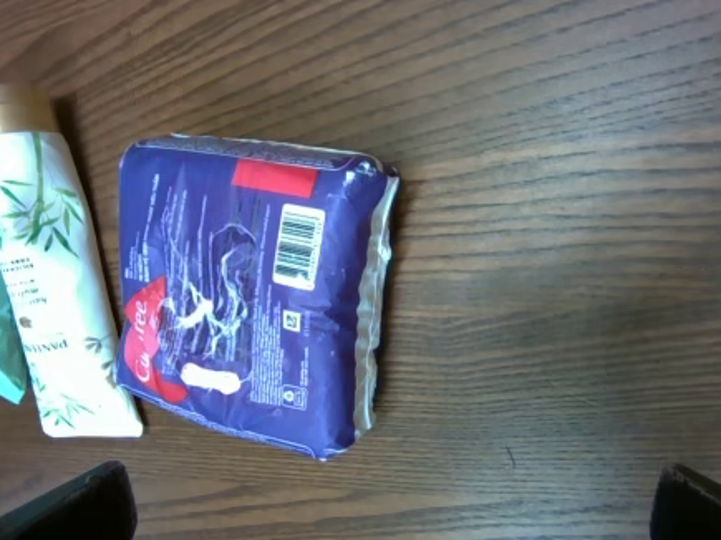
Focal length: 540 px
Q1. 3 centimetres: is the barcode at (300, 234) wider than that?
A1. nope

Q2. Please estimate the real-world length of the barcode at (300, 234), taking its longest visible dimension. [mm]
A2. 32 millimetres

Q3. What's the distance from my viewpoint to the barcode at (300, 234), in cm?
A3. 21.8 centimetres

